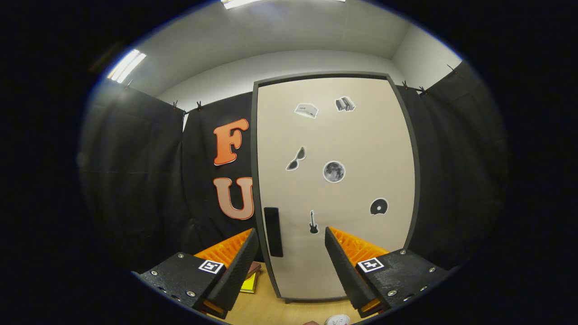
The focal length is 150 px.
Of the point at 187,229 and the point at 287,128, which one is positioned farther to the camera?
the point at 187,229

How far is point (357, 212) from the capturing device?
273 mm

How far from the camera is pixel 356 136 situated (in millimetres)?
276

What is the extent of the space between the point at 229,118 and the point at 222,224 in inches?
33.13

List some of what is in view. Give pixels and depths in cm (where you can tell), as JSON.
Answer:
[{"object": "shoe cabinet door", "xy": [336, 189], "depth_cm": 28.4}, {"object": "worktop", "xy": [280, 311]}]

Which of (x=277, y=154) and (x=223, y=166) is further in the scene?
(x=223, y=166)

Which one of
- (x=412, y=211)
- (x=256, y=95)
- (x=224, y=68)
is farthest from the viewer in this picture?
(x=224, y=68)

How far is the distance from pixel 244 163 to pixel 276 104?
61.4 centimetres

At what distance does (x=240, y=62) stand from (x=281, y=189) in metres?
1.66

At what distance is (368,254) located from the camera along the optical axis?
0.08 m

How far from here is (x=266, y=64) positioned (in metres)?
1.07

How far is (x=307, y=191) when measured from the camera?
296mm

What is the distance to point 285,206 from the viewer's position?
0.30 m

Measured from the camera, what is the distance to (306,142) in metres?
0.30

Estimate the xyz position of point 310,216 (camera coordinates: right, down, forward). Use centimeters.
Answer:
(3.7, 11.6, 29.2)

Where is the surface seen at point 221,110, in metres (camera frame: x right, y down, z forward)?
(-0.532, -0.493, 0.935)

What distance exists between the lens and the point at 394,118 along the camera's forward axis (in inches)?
9.97

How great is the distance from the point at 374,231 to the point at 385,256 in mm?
248
